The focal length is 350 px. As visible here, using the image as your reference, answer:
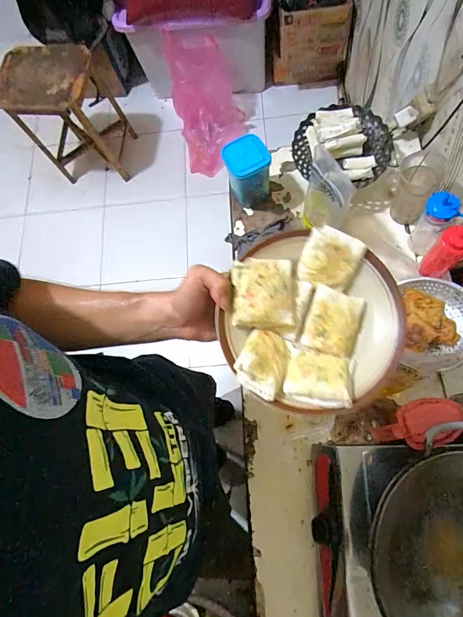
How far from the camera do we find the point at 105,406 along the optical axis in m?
0.301

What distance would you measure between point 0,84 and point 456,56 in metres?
1.371

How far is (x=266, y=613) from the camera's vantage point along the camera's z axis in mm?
697

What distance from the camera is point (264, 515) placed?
29.01 inches

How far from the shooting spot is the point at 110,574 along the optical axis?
10.02 inches

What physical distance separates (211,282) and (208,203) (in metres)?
1.342

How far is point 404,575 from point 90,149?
1.894 m

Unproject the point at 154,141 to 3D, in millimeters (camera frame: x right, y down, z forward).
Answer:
(-374, -824, 1740)

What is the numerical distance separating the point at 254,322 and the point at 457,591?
1.835 ft

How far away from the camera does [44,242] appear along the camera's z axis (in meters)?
1.903

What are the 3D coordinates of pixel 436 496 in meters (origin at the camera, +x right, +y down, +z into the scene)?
(0.362, 0.330, 0.601)

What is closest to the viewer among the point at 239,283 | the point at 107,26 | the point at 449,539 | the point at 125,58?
the point at 239,283

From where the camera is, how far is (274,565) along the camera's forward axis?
0.712m

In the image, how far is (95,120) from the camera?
1.764 meters

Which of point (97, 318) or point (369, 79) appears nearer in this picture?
point (97, 318)

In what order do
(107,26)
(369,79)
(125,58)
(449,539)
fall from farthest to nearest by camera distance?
(125,58), (107,26), (369,79), (449,539)

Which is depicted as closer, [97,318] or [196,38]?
[97,318]

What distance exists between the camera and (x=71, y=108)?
128.3 cm

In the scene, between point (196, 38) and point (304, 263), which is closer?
point (304, 263)

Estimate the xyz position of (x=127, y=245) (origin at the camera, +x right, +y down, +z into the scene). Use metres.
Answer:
(-0.551, -0.337, 1.907)

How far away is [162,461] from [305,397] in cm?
15.7

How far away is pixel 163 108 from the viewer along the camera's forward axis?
6.059 feet

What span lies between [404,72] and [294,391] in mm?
1032
